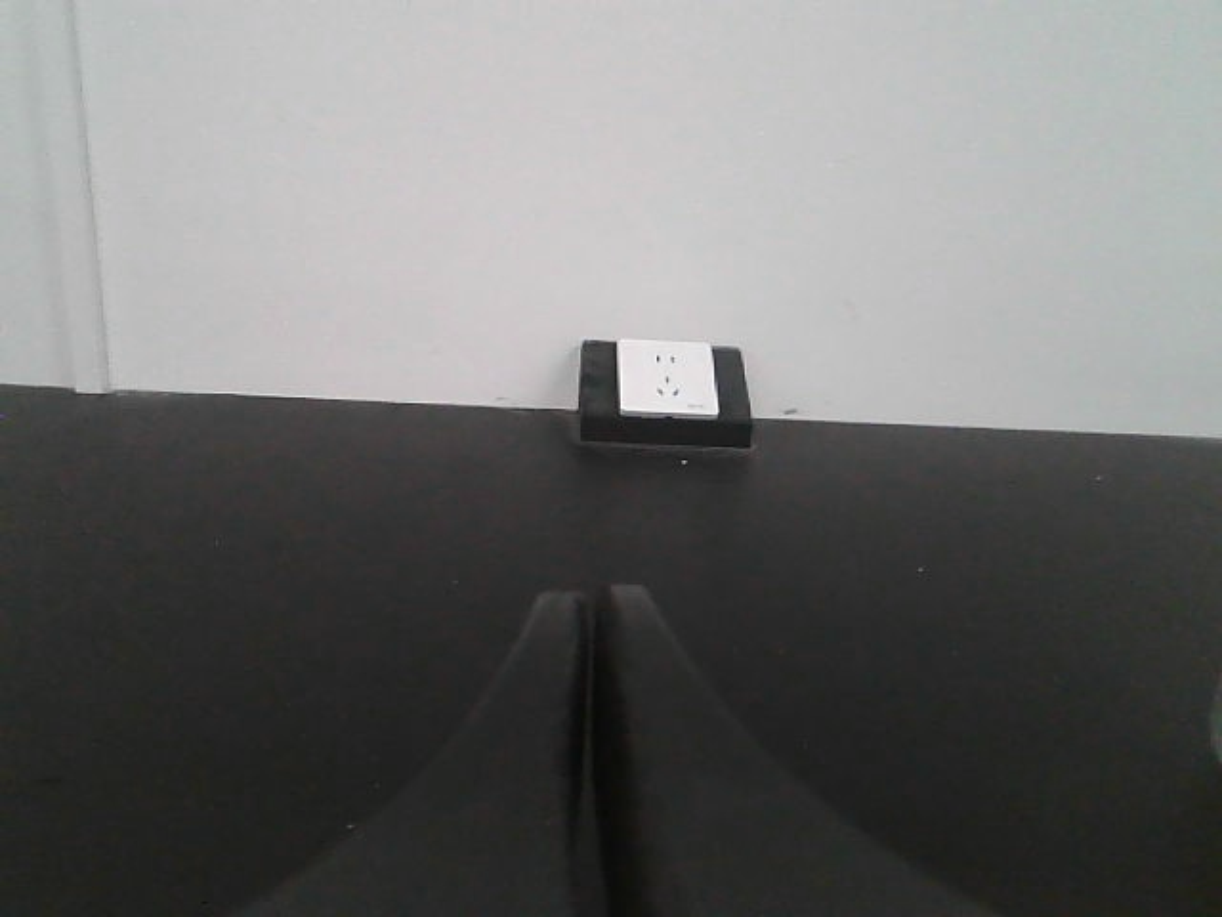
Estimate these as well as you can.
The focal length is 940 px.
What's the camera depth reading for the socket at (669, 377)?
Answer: 32.1 inches
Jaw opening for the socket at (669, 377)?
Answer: 3.3 inches
